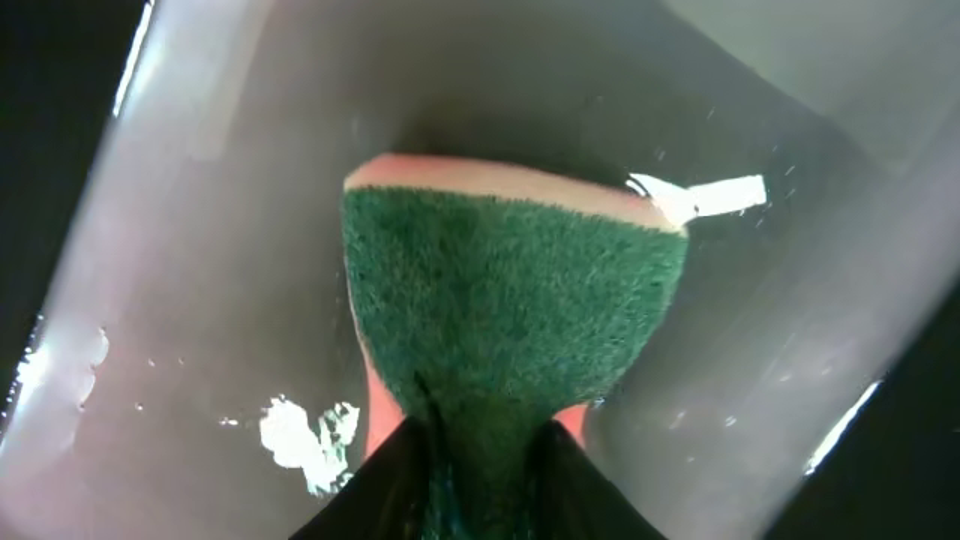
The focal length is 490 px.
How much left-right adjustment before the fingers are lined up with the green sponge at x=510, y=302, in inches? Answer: right: 0.2 in
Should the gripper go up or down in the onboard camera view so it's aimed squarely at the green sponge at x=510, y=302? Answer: up
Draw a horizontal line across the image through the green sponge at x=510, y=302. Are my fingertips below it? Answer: yes
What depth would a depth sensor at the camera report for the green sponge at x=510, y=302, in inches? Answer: 3.0 in
